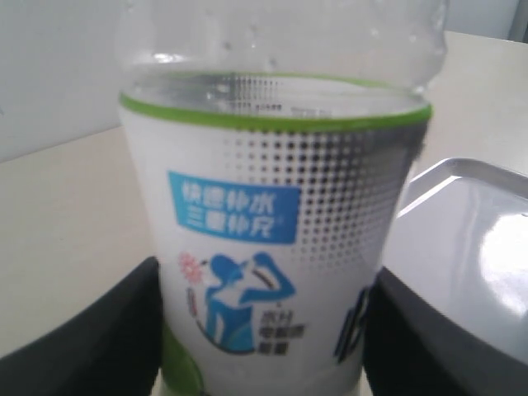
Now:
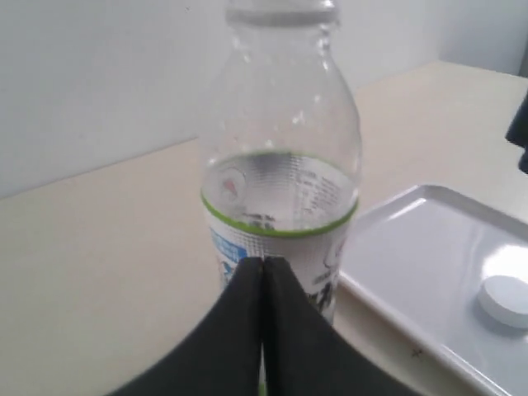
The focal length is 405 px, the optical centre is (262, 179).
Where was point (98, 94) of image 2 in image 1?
[21, 50]
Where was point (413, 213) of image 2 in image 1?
[445, 194]
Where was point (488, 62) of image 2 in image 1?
[478, 31]
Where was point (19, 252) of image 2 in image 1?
out of view
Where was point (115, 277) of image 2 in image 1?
[38, 306]
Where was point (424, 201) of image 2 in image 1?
[454, 179]
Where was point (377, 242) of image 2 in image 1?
[408, 235]
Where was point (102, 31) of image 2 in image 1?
out of view
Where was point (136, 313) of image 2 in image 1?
hidden
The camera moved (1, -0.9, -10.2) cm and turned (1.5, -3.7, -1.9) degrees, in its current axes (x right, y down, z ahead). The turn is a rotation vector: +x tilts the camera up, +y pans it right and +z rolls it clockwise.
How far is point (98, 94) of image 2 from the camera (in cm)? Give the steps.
Match in image 1: (21, 50)
Lens distortion: small
With the camera's turn undone = (21, 50) rotated by (-1.5, 3.7, 1.9) degrees = (61, 59)
Disparity in x = 61 - 98 = -37 px
Pixels from centre = 61 - 262 = -201 px
Depth = (focal length * move right - pixels from centre * move ahead) / disparity = (405 * 1 - (-201) * (-10.2)) / (-37) = (405 - 2050.2) / (-37) = -1645.2 / (-37) = 44.5 cm
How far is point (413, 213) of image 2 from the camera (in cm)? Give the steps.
Match in image 1: (445, 194)
Lens distortion: small
With the camera's turn undone = (445, 194) rotated by (-1.5, 3.7, 1.9) degrees = (477, 212)
Disparity in x = 477 - 413 = 64 px
Pixels from centre = 477 - 262 = 215 px
Depth = (focal length * move right - pixels from centre * move ahead) / disparity = (405 * 1 - 215 * (-10.2)) / 64 = (405 - (-2193)) / 64 = 2598 / 64 = 40.6 cm
